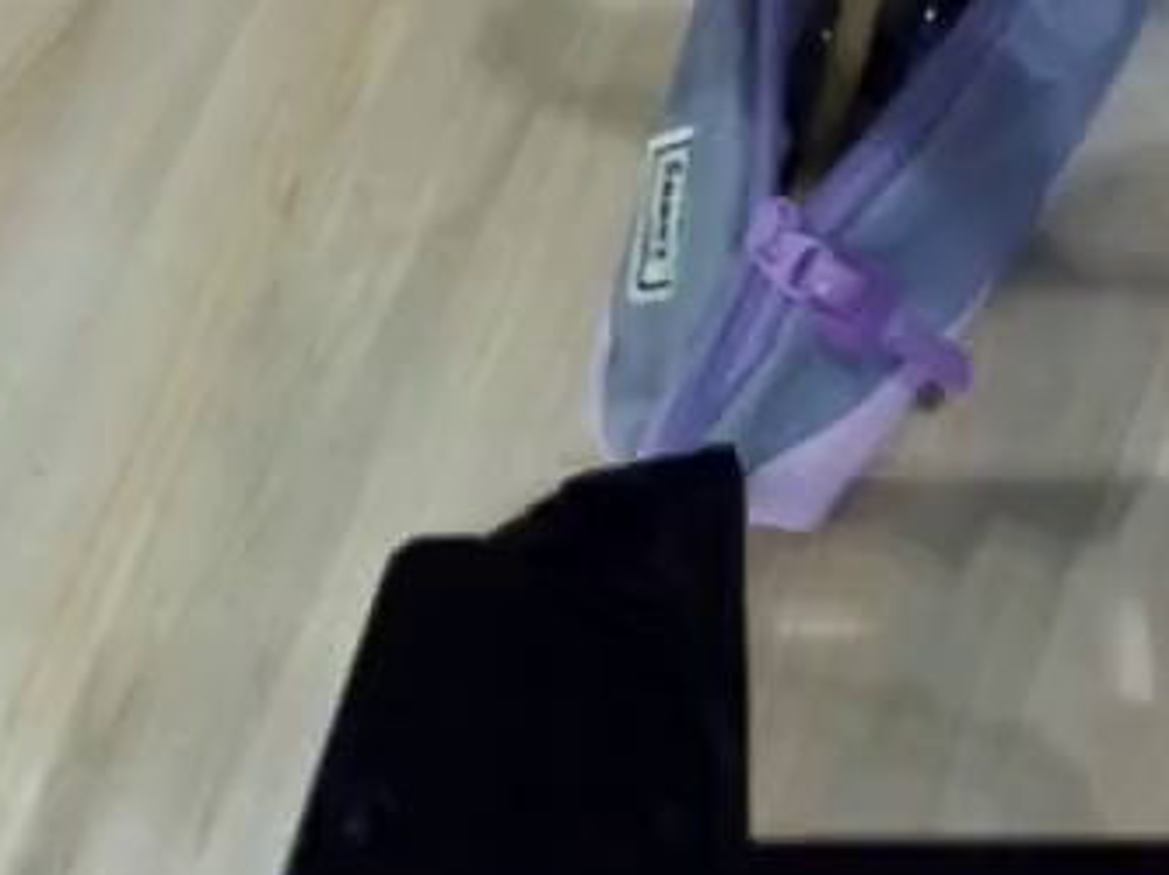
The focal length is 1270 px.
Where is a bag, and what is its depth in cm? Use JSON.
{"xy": [908, 138], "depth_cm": 25.1}
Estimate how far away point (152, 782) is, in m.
0.34
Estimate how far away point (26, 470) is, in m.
0.35
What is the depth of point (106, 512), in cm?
34.9
